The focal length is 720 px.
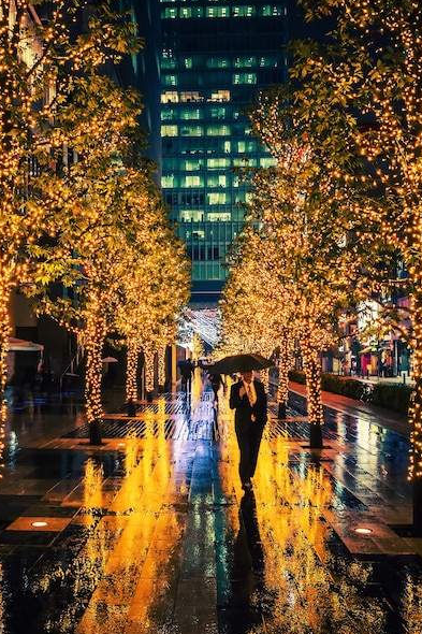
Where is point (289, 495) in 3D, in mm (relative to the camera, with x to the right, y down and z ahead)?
(1352, 3084, 12388)

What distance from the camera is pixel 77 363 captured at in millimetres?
52325

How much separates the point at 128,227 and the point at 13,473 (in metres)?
5.73

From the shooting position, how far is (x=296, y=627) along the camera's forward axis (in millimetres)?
6292

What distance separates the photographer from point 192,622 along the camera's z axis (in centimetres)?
637

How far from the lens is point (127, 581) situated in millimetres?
7482

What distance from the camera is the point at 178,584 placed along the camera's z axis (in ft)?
24.5

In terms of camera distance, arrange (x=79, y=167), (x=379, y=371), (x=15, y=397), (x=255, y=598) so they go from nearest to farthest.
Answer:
(x=255, y=598) < (x=79, y=167) < (x=15, y=397) < (x=379, y=371)

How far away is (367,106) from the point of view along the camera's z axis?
1053 cm

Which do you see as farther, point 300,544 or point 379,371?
point 379,371

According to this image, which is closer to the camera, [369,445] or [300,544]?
[300,544]

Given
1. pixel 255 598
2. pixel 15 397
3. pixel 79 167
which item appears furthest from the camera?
pixel 15 397

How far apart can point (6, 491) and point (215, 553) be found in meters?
5.37

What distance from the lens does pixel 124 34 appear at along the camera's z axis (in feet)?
40.0

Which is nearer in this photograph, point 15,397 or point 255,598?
point 255,598

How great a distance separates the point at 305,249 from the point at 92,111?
4055 millimetres

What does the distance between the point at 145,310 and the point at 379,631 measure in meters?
22.2

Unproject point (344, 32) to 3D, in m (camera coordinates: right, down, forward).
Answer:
(1.98, -4.22, 10.64)

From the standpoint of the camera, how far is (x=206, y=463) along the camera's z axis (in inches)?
636

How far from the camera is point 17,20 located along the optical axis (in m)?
10.7

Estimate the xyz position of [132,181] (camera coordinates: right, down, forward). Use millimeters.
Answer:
(-1429, -2476, 13067)

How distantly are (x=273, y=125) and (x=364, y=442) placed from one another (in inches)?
420

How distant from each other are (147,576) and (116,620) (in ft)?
4.30
